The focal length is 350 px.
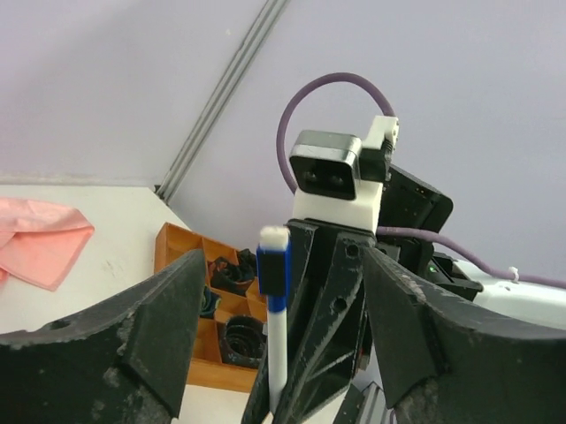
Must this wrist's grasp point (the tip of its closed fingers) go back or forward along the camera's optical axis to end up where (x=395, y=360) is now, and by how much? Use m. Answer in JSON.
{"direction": "back", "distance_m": 0.043}

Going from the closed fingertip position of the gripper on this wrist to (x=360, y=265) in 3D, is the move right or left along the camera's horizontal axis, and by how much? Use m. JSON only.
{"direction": "right", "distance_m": 0.045}

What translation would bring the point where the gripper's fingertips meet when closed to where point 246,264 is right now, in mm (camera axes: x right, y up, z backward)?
(-89, -96, -599)

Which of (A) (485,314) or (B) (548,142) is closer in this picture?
(A) (485,314)

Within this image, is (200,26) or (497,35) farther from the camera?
(200,26)

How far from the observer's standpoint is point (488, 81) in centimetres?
66.9

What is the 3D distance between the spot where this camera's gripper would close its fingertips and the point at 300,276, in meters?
0.07

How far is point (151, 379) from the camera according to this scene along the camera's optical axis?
0.09 metres

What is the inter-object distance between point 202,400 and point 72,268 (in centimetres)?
29.4

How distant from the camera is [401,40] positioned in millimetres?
726

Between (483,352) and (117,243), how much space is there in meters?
0.71

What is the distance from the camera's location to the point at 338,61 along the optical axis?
0.78 m

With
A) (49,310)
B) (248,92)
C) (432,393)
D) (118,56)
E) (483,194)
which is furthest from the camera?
(248,92)

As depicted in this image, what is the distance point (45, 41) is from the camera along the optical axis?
525 mm

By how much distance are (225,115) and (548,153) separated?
2.358 ft

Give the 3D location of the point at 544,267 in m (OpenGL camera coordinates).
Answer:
(0.489, -0.107, -0.652)

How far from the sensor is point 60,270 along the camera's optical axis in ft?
1.75

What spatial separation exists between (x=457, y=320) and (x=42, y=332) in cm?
8.8

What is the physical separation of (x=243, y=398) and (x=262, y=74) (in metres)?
0.71

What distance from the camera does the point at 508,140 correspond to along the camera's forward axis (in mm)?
662

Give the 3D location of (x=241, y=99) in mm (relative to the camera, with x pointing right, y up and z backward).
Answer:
(-119, 287, -881)

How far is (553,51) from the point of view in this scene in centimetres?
62.8

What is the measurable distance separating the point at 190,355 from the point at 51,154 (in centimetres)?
69.0

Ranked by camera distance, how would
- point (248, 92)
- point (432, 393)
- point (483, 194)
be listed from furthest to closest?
point (248, 92) > point (483, 194) > point (432, 393)

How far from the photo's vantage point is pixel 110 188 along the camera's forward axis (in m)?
0.81

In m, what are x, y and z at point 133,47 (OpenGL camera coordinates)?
(-0.290, 0.308, -0.641)

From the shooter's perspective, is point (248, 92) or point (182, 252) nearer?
point (182, 252)
